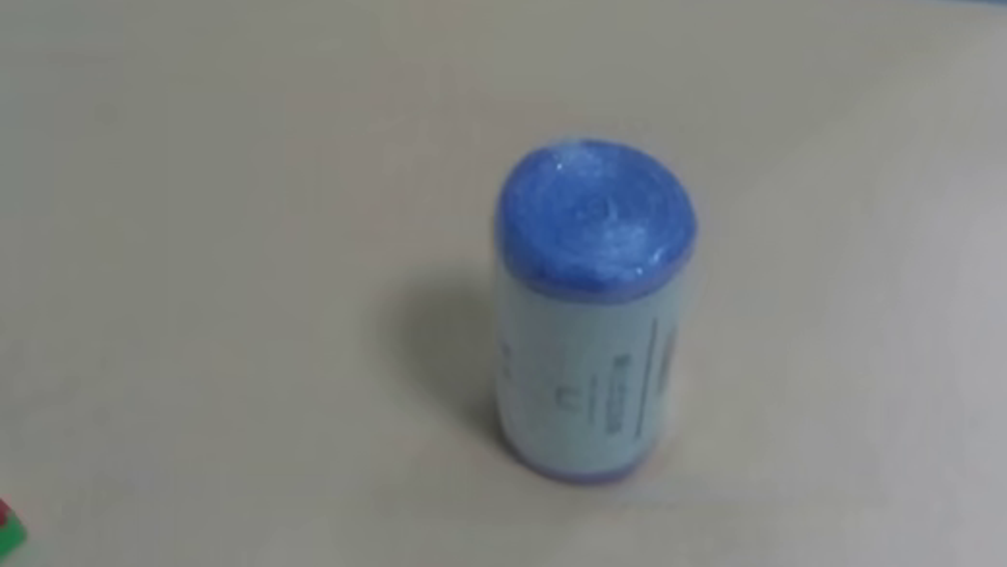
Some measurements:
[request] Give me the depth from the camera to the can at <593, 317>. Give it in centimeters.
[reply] 35.1 centimeters
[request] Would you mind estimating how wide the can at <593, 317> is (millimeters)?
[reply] 58 millimeters
